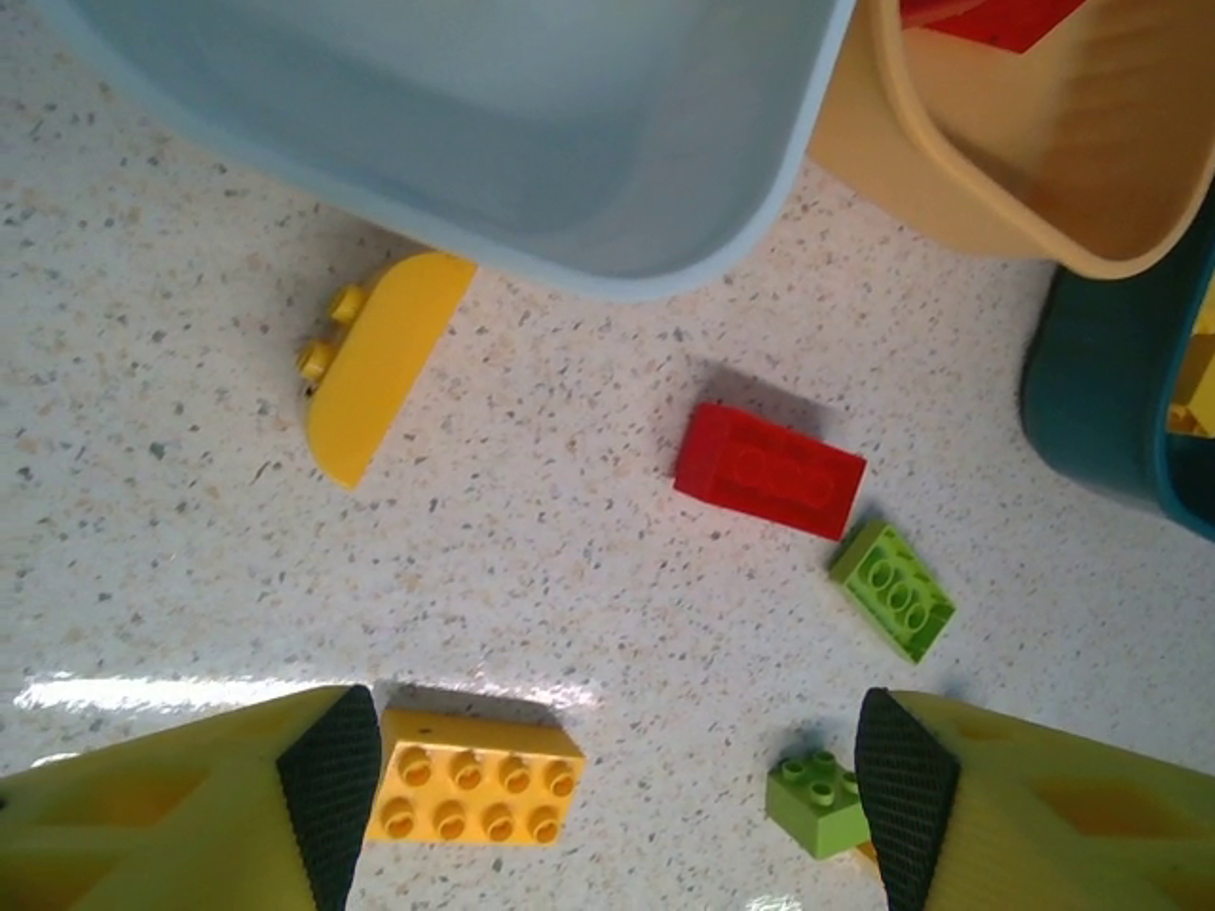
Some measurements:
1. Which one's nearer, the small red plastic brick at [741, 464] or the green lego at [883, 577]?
The small red plastic brick
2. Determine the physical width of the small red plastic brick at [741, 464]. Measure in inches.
Approx. 1.2 inches
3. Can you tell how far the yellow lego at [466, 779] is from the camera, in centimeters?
Approx. 22.0 centimeters
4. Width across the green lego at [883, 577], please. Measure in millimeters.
Approx. 32 millimeters
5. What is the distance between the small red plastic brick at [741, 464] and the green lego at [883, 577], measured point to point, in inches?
Approx. 3.9 inches
